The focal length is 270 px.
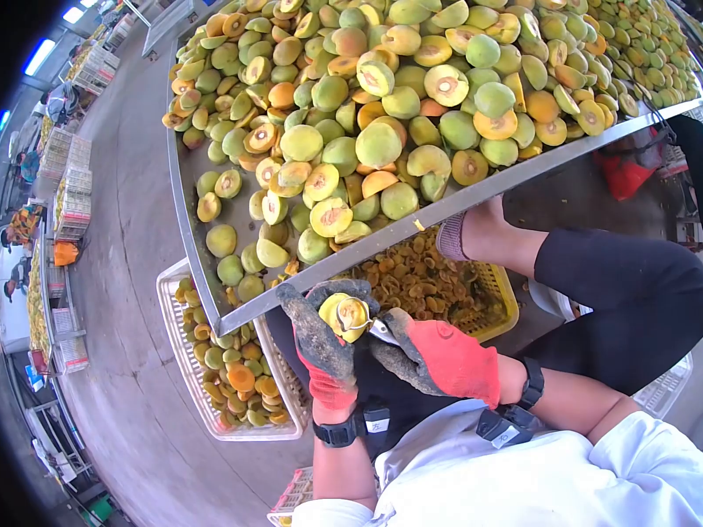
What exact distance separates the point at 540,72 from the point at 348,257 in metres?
0.400

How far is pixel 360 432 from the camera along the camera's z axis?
28.2cm

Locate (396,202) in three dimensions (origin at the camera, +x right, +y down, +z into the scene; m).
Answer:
(0.058, -0.081, 0.350)

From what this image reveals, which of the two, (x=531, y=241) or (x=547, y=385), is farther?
(x=531, y=241)

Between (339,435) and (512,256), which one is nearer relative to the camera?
(339,435)

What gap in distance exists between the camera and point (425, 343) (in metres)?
0.251

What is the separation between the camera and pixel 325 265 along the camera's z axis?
0.368 metres

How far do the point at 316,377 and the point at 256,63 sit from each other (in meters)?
0.526

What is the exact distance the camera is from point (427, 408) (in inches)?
16.60

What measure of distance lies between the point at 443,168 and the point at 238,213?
0.372 m

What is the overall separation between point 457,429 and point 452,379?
113 mm

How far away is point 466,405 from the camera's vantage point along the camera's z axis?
313mm

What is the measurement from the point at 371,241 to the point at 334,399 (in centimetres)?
20.3

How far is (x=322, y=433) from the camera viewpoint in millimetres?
267

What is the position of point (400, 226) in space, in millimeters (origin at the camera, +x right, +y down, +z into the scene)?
(64, -49, 348)

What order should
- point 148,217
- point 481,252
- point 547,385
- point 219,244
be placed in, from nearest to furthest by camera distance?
point 547,385 → point 481,252 → point 219,244 → point 148,217

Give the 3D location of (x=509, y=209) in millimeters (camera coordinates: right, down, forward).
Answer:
(495, -179, 741)

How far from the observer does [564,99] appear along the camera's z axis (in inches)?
9.68

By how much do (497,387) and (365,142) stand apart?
0.315 metres

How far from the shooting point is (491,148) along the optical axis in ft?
1.050

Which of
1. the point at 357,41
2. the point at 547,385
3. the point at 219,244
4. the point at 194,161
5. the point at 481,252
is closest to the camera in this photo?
the point at 547,385

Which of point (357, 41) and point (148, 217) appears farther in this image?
point (148, 217)

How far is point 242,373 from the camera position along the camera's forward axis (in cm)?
59.6
